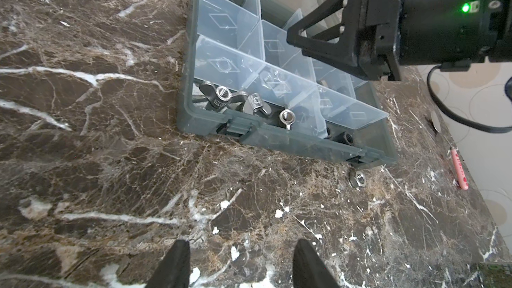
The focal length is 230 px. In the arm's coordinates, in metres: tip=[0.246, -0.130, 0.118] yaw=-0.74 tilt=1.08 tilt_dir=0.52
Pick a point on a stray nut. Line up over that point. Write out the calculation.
Stray nut: at (356, 180)
Where the gripper would land: (164, 263)
Offset right in the picture ≈ 0.240 m
Offset up in the picture ≈ 0.092 m
Picture right, in the arm's axes = (cos(yaw), sin(yaw)) = (cos(-0.74), sin(-0.74)) = (0.738, -0.674)
Picture up, in the arm's axes = (-sin(yaw), cos(yaw)) = (0.674, 0.738)
Move = offset right × picture right + offset up × picture up = 0.240 × (0.738, -0.674) + 0.092 × (0.674, 0.738) = (0.239, -0.094) m
Target = tip + move = (0.246, -0.130) + (0.239, -0.094) = (0.485, -0.224) m
Distance to move = √(0.239² + (-0.094)²) = 0.257 m
Lined up already (within 0.02 m)? 0.257 ≥ 0.02, so no
